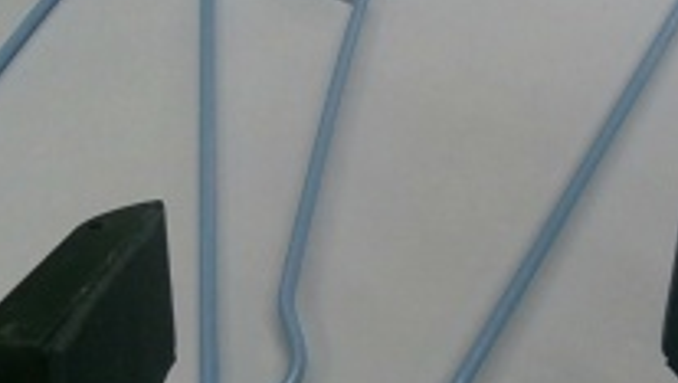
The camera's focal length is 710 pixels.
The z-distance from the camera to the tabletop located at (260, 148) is 0.23 m.
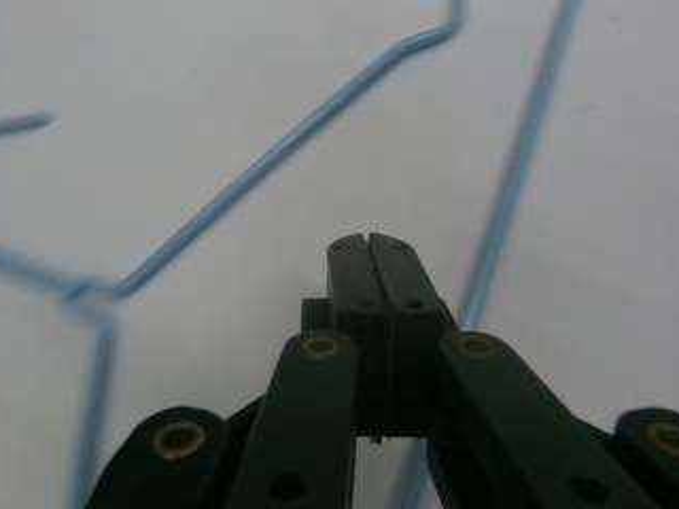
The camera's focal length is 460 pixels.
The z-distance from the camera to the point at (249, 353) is 0.13 m.
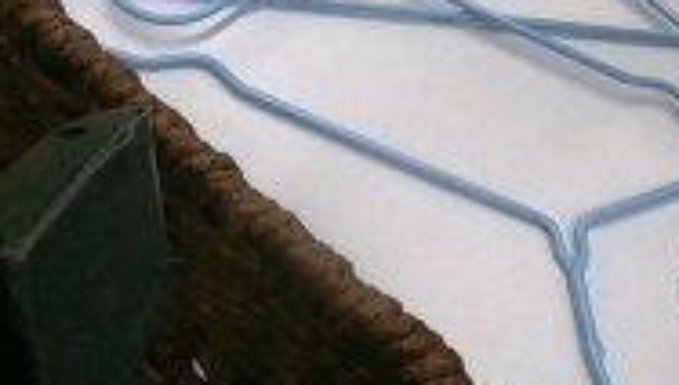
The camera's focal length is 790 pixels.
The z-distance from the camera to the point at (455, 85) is 0.32 m.
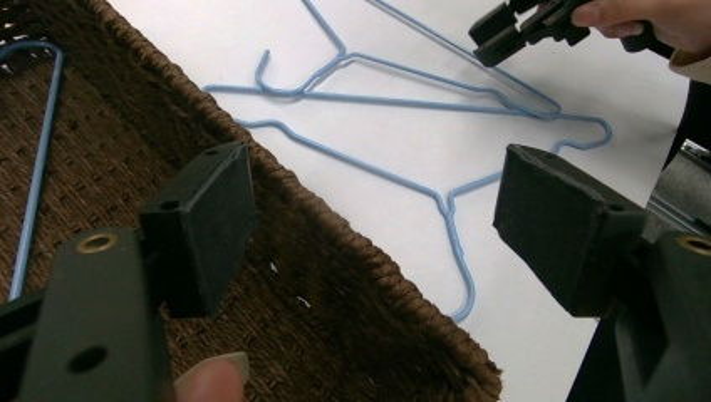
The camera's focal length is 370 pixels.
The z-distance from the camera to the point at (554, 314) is 0.26 m.
